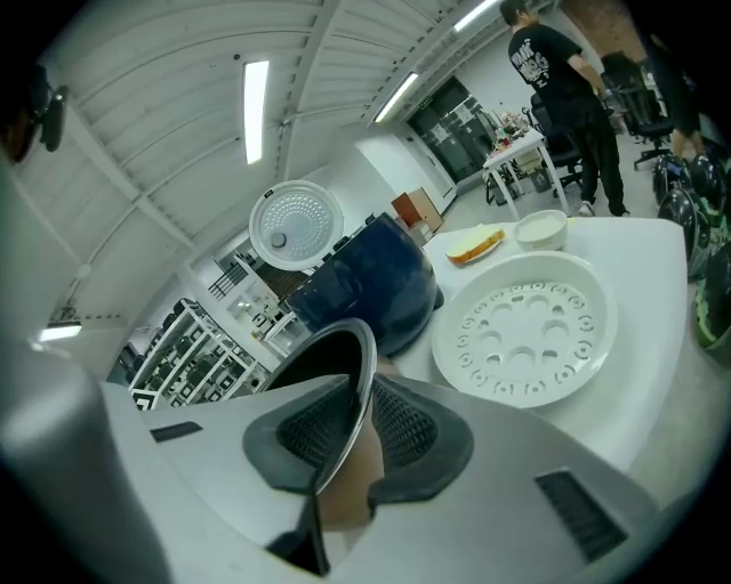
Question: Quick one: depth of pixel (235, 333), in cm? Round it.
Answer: 241

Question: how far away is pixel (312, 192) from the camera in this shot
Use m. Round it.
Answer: 0.46

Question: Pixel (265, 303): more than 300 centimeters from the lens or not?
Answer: Yep.

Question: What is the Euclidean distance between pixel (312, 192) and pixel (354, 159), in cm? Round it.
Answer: 340

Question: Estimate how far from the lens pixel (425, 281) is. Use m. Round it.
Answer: 0.27

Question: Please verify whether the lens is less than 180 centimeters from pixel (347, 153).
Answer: Nope.

